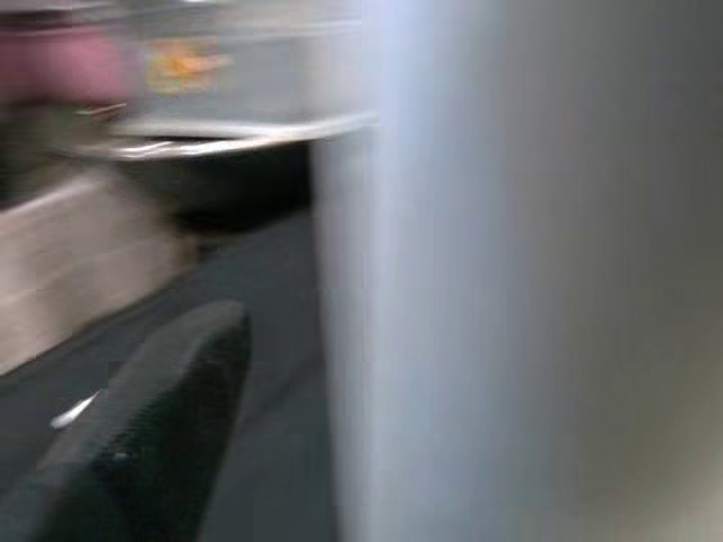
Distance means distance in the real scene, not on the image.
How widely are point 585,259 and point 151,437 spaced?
5.9cm

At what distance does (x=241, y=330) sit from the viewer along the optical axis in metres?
0.09

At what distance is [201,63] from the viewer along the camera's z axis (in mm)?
454

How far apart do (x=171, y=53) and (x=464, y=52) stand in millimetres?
469

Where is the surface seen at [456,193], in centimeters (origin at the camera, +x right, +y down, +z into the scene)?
(1.5, -1.2, 7.5)

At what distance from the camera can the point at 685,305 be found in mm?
46

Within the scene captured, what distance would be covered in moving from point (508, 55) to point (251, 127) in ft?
1.48

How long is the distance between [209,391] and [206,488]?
15mm

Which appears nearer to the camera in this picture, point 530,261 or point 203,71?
point 530,261

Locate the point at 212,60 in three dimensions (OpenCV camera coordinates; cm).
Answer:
(-14.8, -20.4, 44.9)

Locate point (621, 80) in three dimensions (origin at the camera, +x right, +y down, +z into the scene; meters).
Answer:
(0.037, -0.027, 0.065)

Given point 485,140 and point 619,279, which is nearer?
point 619,279

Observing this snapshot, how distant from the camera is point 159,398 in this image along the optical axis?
6.5 cm

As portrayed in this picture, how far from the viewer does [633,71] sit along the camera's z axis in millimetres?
65

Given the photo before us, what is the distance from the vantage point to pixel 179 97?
0.48 meters

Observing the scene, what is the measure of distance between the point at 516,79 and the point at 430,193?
0.02m

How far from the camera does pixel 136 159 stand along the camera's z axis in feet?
1.58

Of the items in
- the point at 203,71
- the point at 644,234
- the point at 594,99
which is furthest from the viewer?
the point at 203,71

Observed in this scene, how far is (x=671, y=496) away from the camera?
5.2cm

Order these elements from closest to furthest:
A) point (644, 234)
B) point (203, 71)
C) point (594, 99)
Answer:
point (644, 234) → point (594, 99) → point (203, 71)

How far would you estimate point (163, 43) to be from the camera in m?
0.45

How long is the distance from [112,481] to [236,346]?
1.24 inches

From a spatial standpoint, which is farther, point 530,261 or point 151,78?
point 151,78
